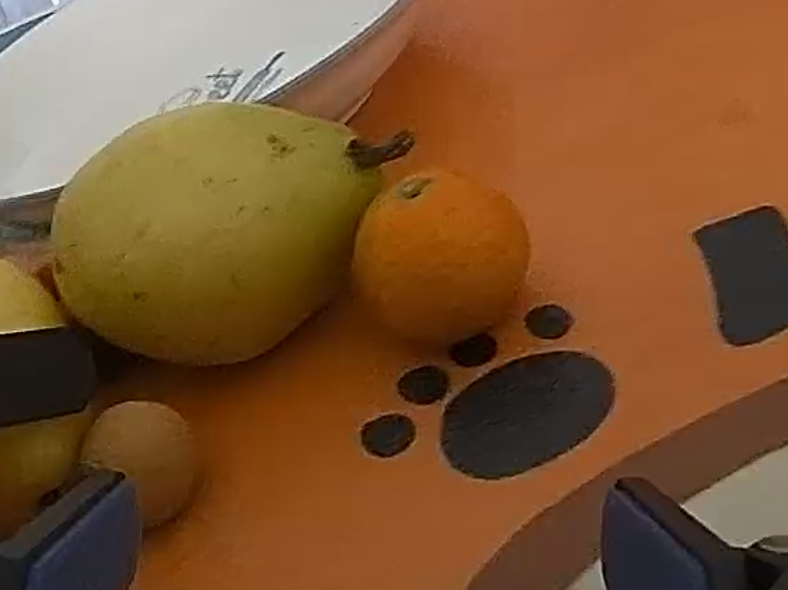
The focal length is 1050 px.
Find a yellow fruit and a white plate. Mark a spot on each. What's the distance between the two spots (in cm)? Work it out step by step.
Yellow fruit: pixel (199, 237), depth ≈ 22.1 cm
White plate: pixel (285, 3), depth ≈ 40.2 cm
Offset across the image ≈ 9.3 cm
Depth offset = 40.2 − 22.1 = 18.1 cm
Total distance = √(offset across the image² + depth offset²) = √(9.3² + 18.1²) = 20.3 cm
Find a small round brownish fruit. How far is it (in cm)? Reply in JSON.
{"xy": [145, 440], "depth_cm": 21.2}
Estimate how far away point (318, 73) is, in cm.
28.2
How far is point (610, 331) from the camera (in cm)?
21.7
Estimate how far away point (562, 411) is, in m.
0.205
